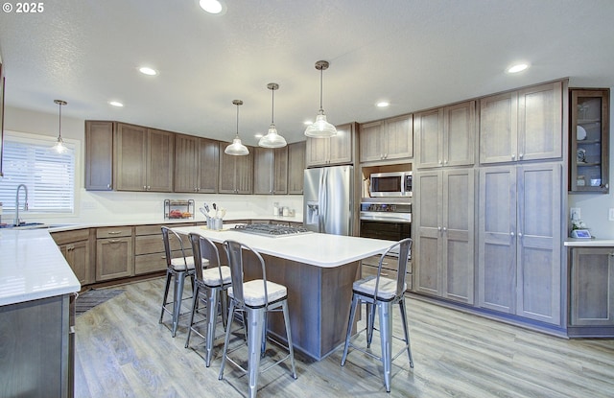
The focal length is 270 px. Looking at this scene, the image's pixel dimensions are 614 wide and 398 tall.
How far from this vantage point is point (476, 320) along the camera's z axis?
9.77ft

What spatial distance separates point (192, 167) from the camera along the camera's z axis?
5.09m

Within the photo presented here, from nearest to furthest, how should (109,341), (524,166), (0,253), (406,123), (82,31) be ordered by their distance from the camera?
(0,253) → (82,31) → (109,341) → (524,166) → (406,123)

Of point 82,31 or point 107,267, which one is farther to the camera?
point 107,267

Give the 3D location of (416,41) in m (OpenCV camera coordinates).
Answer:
(0.82, -1.17, 2.04)

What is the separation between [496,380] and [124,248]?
4660 millimetres

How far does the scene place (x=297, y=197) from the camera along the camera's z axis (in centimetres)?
593

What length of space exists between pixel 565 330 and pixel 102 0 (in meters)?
4.55

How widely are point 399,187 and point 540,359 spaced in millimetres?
2223

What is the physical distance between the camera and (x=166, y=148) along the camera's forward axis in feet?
15.6

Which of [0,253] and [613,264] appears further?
[613,264]

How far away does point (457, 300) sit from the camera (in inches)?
128

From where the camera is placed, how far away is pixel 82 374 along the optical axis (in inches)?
77.0

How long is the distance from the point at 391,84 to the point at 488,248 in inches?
82.6

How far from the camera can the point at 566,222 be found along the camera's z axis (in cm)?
265

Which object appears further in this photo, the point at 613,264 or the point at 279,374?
the point at 613,264

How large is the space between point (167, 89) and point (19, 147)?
2548 millimetres

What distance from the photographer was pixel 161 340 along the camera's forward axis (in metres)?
2.43

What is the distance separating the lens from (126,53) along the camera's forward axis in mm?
2248

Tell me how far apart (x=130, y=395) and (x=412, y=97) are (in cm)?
364

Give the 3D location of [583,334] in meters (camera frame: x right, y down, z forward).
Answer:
(2.66, 1.30, 2.63)

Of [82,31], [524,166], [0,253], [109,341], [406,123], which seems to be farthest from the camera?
[406,123]

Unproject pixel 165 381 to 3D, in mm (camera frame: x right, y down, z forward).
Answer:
(-985, 1269, 1903)
